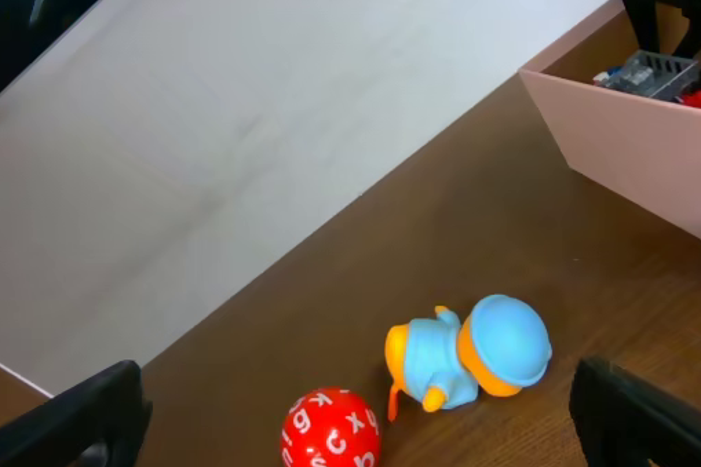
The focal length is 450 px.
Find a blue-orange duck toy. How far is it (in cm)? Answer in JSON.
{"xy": [449, 358], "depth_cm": 27.6}
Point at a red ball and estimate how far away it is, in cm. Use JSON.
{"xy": [329, 442], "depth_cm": 26.1}
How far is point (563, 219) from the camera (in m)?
0.35
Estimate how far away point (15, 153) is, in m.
0.55
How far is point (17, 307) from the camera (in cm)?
62.3
